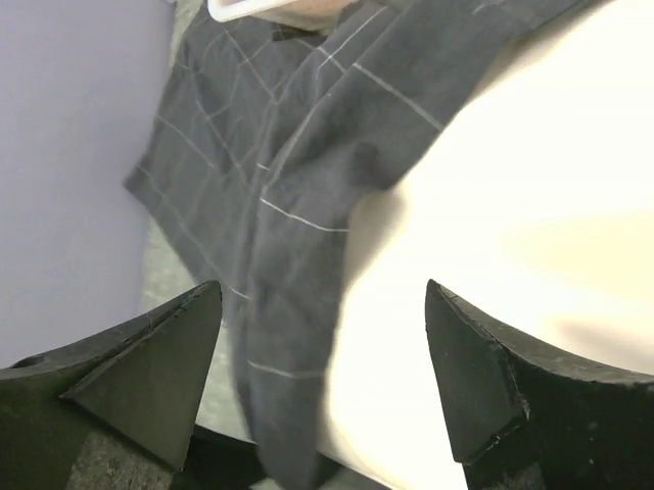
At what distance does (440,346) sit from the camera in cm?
12.5

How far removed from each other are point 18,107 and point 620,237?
2.471 ft

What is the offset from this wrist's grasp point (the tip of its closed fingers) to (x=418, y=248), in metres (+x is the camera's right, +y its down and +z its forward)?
(0.051, -0.015, 0.074)

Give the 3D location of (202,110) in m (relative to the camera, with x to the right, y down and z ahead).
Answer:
(-0.197, -0.197, 0.594)

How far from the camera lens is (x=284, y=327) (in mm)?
254

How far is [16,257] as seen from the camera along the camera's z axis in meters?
0.59

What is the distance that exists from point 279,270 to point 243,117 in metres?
0.34

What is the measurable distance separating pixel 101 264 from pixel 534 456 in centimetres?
73.9

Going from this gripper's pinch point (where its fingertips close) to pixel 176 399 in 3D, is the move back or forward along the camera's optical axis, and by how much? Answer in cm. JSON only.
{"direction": "back", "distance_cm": 4.1}

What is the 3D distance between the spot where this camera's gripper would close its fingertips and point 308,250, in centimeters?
8.7

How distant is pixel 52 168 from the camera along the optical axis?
2.036 ft

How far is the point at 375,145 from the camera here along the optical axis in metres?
0.23

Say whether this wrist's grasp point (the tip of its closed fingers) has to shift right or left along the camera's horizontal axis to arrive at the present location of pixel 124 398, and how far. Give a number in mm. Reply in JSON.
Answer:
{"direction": "left", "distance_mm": 39}

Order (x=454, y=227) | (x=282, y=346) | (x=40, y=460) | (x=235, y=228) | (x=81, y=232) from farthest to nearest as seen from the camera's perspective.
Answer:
(x=81, y=232), (x=235, y=228), (x=282, y=346), (x=454, y=227), (x=40, y=460)

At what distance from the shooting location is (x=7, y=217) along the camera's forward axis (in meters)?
0.58

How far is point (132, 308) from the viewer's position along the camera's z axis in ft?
2.31

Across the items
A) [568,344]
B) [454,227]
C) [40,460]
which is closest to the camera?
[40,460]

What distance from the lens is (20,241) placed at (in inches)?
23.26

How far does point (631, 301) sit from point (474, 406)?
0.342ft

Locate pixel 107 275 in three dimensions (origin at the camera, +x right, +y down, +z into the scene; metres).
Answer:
(-0.388, 0.055, 0.678)

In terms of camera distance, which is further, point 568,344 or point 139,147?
point 139,147

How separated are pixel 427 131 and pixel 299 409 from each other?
19.1 centimetres

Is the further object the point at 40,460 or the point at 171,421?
the point at 171,421

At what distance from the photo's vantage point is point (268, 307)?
0.844 ft

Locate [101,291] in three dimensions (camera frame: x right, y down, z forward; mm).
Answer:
(-394, 81, 670)

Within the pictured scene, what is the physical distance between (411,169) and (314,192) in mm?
57
